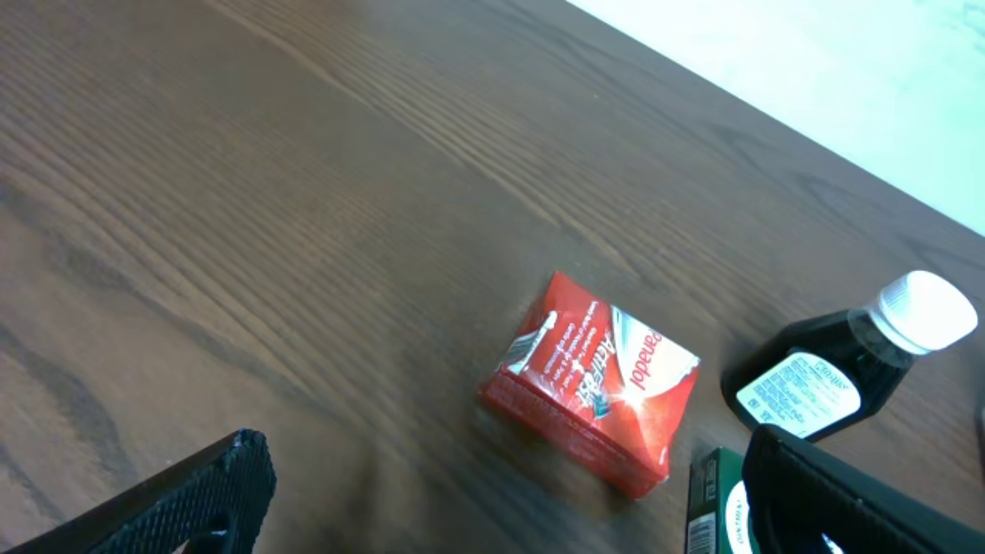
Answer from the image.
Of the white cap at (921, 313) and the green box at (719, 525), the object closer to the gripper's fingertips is the green box.
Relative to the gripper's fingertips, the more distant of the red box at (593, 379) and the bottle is the bottle.
